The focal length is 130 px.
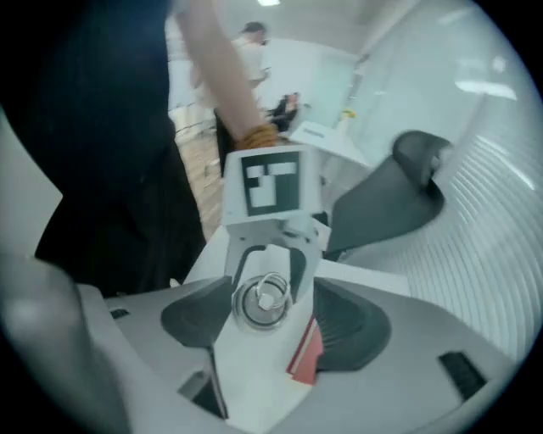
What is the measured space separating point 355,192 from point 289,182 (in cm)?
63.2

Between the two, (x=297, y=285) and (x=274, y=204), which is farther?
(x=297, y=285)

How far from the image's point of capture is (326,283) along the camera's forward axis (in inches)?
3.00

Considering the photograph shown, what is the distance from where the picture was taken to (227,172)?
95 mm

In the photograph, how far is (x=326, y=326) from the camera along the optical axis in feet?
0.220

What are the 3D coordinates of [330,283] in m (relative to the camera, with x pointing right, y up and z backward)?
(0.038, -0.045, -0.074)

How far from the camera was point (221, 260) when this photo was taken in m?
0.252

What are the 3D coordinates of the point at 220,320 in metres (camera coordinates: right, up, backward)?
(-0.035, -0.070, -0.067)

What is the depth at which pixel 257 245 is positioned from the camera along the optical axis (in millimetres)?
148

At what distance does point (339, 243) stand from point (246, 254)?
44.4 cm

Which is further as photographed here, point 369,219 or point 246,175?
point 369,219

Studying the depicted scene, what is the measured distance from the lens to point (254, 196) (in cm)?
10.4

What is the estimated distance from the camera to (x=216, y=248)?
265mm

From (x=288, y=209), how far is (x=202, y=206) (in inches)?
57.16

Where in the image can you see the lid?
[264,303]

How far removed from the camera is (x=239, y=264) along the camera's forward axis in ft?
0.503

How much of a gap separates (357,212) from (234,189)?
536mm

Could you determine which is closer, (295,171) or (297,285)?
(295,171)
